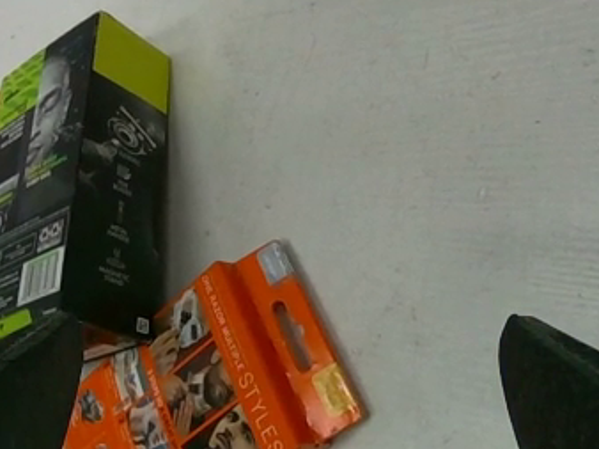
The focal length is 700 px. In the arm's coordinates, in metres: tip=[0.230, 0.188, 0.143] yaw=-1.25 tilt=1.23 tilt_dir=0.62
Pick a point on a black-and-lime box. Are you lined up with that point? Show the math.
Black-and-lime box: at (68, 240)
Where the gripper would land if lowered vertically: (526, 358)
Gap right in the image ≈ -0.181 m
Gap up in the image ≈ 0.057 m
Image right, in the arm's axes = (cos(yaw), sin(yaw)) = (cos(-1.25), sin(-1.25)) = (0.315, -0.949)
Image up, in the arm's axes = (-sin(yaw), cos(yaw)) = (0.949, 0.315)
Move = gap right · image right + gap up · image up = -0.181 · (0.315, -0.949) + 0.057 · (0.949, 0.315) = (-0.003, 0.190) m
New position = tip + move = (0.230, 0.188) + (-0.003, 0.190) = (0.227, 0.378) m
Distance to move = √((-0.003)² + 0.190²) = 0.190 m
Lined up (within 0.02 m)? 0.190 ≥ 0.02, so no
